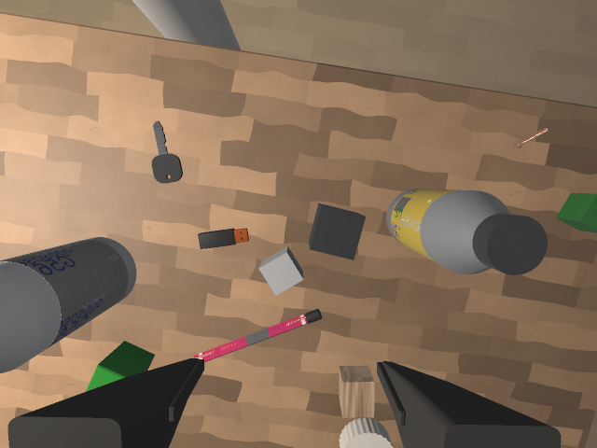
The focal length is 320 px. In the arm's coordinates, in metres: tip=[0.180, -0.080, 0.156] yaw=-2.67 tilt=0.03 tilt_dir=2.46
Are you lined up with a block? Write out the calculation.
Block: pixel (282, 271)
Spot straight below the gripper: (294, 272)
Error right in the image ≈ -0.011 m
Error up in the image ≈ 0.001 m
Image right, in the arm's axes = (cos(yaw), sin(yaw)) = (cos(-2.67), sin(-2.67)) = (-0.891, -0.454)
Image up, in the arm's axes = (-sin(yaw), cos(yaw)) = (0.454, -0.891)
Move = error right × image right + error up × image up = -0.011 × (-0.891, -0.454) + 0.001 × (0.454, -0.891) = (0.010, 0.004) m
New position = tip + move = (0.180, -0.080) + (0.010, 0.004) = (0.190, -0.076) m
Length of the move = √(0.010² + 0.004²) = 0.011 m
Lined up (within 0.02 m)? 0.011 < 0.02, so yes
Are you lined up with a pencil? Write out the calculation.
Pencil: pixel (259, 336)
Spot straight below the gripper: (294, 272)
Error right in the image ≈ -0.032 m
Error up in the image ≈ -0.067 m
Image right, in the arm's axes = (cos(yaw), sin(yaw)) = (cos(-2.67), sin(-2.67)) = (-0.891, -0.454)
Image up, in the arm's axes = (-sin(yaw), cos(yaw)) = (0.454, -0.891)
Move = error right × image right + error up × image up = -0.032 × (-0.891, -0.454) + (-0.067) × (0.454, -0.891) = (-0.002, 0.074) m
New position = tip + move = (0.180, -0.080) + (-0.002, 0.074) = (0.178, -0.006) m
Length of the move = √((-0.002)² + 0.074²) = 0.074 m
Lined up (within 0.02 m)? 0.074 ≥ 0.02, so no
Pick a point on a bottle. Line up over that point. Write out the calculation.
Bottle: pixel (466, 231)
Spot straight below the gripper: (294, 272)
Error right in the image ≈ 0.096 m
Error up in the image ≈ 0.050 m
Image right, in the arm's axes = (cos(yaw), sin(yaw)) = (cos(-2.67), sin(-2.67)) = (-0.891, -0.454)
Image up, in the arm's axes = (-sin(yaw), cos(yaw)) = (0.454, -0.891)
Move = error right × image right + error up × image up = 0.096 × (-0.891, -0.454) + 0.050 × (0.454, -0.891) = (-0.063, -0.088) m
New position = tip + move = (0.180, -0.080) + (-0.063, -0.088) = (0.117, -0.168) m
Length of the move = √((-0.063)² + (-0.088)²) = 0.108 m
Lined up before moving (within 0.02 m)? 0.108 ≥ 0.02, so no
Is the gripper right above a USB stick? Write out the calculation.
USB stick: pixel (222, 238)
Spot straight below the gripper: (294, 272)
Error right in the image ≈ -0.066 m
Error up in the image ≈ 0.026 m
Image right, in the arm's axes = (cos(yaw), sin(yaw)) = (cos(-2.67), sin(-2.67)) = (-0.891, -0.454)
Image up, in the arm's axes = (-sin(yaw), cos(yaw)) = (0.454, -0.891)
Move = error right × image right + error up × image up = -0.066 × (-0.891, -0.454) + 0.026 × (0.454, -0.891) = (0.071, 0.007) m
New position = tip + move = (0.180, -0.080) + (0.071, 0.007) = (0.251, -0.073) m
Length of the move = √(0.071² + 0.007²) = 0.071 m
Lined up (within 0.02 m)? 0.071 ≥ 0.02, so no
